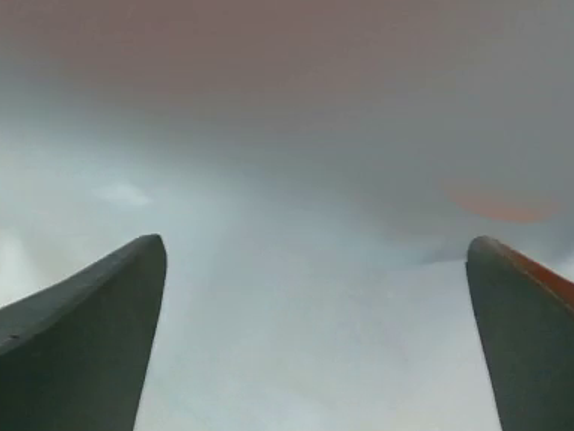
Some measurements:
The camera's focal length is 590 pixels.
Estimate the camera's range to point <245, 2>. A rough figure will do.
10 inches.
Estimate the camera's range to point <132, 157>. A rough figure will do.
10 inches.
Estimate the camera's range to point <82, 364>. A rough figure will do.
4 inches.
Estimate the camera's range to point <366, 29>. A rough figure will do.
9 inches.
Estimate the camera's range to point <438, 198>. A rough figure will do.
10 inches.
